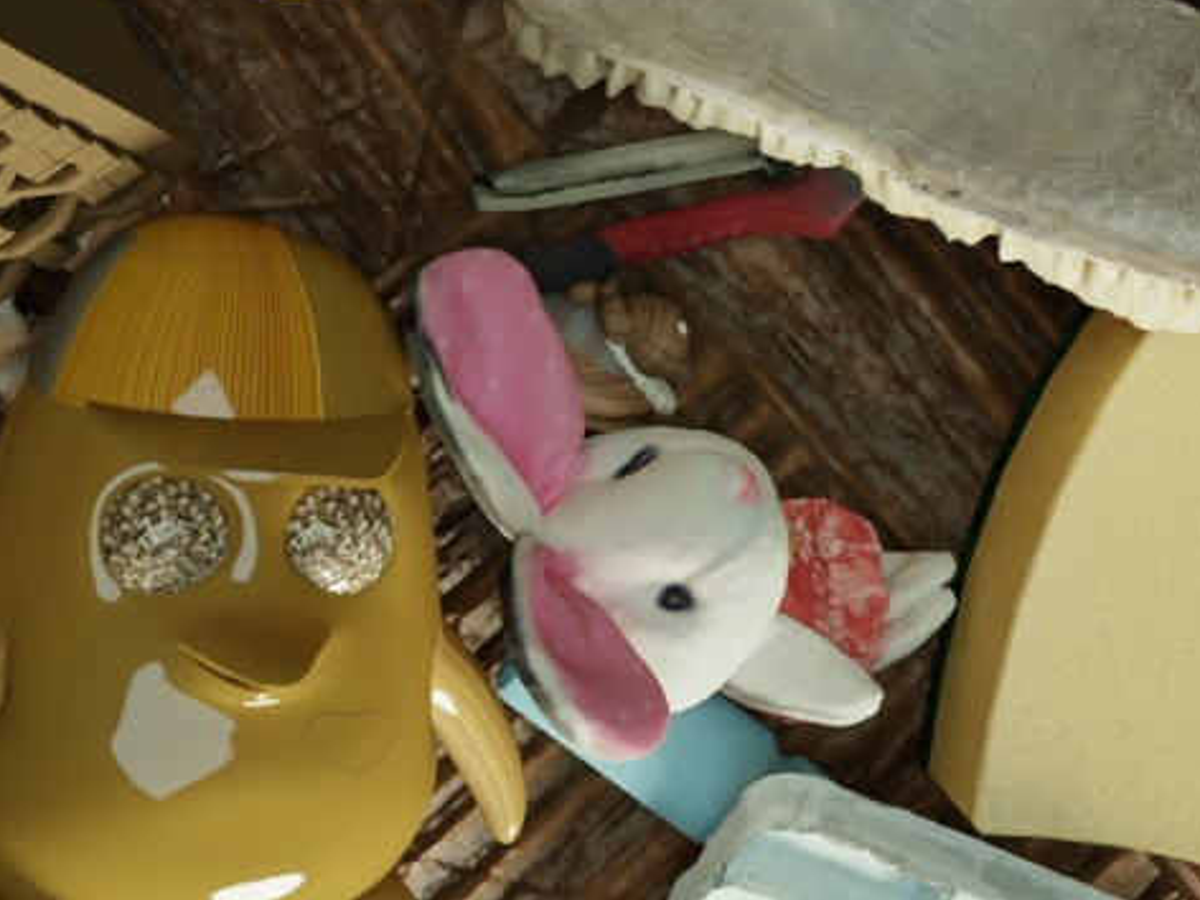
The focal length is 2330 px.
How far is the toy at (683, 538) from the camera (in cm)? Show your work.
Endpoints: (422, 267), (941, 626)
Physical span ≈ 18.0 cm
Span in pixels = √((941 − 422)² + (626 − 267)²) = 631 px
Distance = focal length × physical span / span in pixels = 2330 × 18.0 / 631 = 66.5 cm
